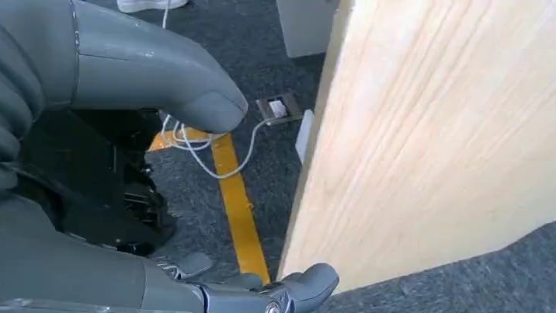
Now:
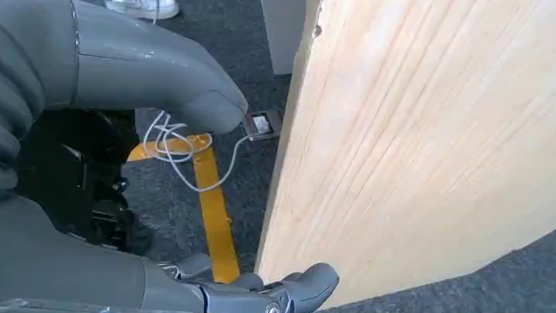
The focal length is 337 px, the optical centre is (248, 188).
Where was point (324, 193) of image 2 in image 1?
[358, 162]
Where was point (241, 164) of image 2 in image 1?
[260, 149]
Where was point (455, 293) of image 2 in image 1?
[484, 270]
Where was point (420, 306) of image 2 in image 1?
[448, 284]
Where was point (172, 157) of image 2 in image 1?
[190, 145]
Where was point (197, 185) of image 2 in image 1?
[217, 171]
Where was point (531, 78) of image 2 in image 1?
out of view
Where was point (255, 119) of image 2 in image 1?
[271, 104]
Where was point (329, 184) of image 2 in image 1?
[364, 153]
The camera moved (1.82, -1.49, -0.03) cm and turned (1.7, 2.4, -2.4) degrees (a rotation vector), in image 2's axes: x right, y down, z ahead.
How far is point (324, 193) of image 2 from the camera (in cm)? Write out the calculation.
In image 1: (358, 162)
Lens distortion: small
With the camera's turn undone = (358, 162) rotated by (-1.7, -2.4, 2.4) degrees = (343, 177)
Shift in x = 343 - 324 = 19 px
Pixels from centre = 343 - 248 = 95 px
Depth = (focal length * move right - pixels from centre * move ahead) / shift = (337 * 1.82 - 95 * (-0.03)) / 19 = (613.34 - (-2.85)) / 19 = 616.19 / 19 = 32.4 cm
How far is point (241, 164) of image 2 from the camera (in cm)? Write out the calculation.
In image 1: (260, 149)
Lens distortion: small
With the camera's turn undone = (260, 149) rotated by (-1.7, -2.4, 2.4) degrees = (247, 159)
Shift in x = 247 - 241 = 6 px, too small to triangulate
Depth: about 104.7 cm
